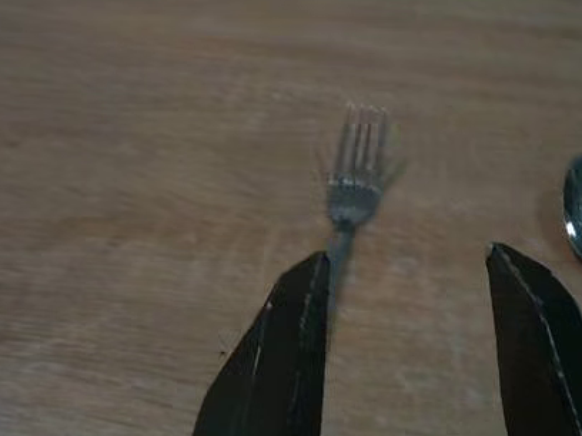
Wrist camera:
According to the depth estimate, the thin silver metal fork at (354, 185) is 0.28m from the camera.
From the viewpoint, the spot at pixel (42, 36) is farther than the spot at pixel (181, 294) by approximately 0.18m.
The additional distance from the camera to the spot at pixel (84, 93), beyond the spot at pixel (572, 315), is 0.27m.
